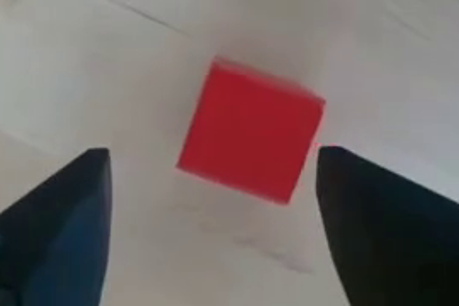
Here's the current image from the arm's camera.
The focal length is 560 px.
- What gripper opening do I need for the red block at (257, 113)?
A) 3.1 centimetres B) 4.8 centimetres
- A) 3.1 centimetres
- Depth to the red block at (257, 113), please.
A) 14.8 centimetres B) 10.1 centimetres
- A) 14.8 centimetres
